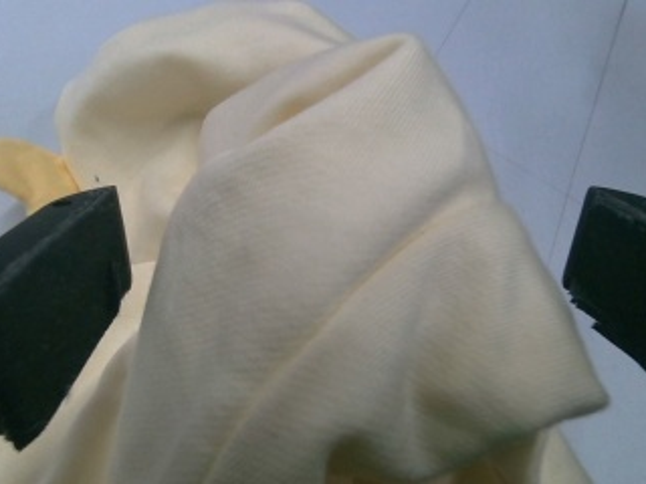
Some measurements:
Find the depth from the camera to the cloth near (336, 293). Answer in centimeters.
About 5.5 cm.
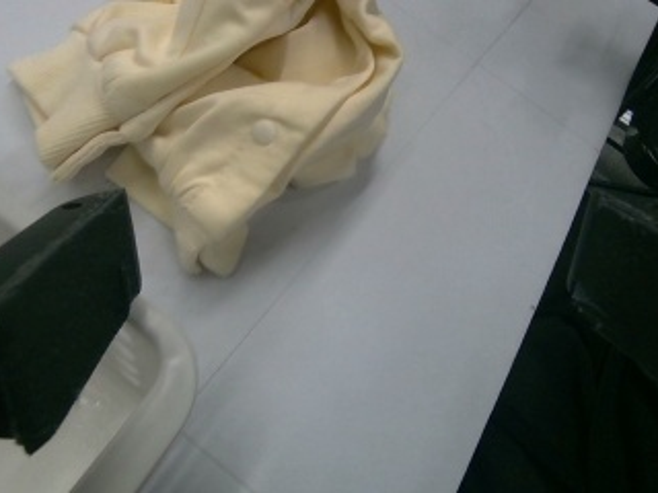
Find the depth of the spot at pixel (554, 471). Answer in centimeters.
About 24.5 cm.
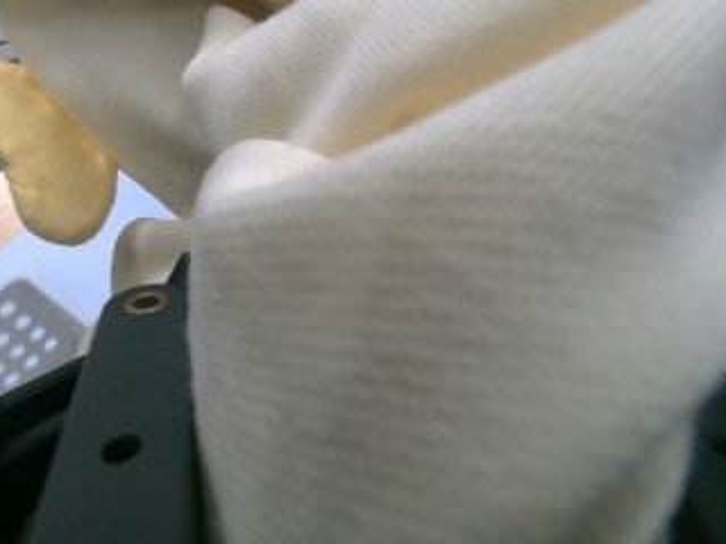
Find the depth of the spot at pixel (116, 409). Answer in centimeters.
About 5.9 cm.
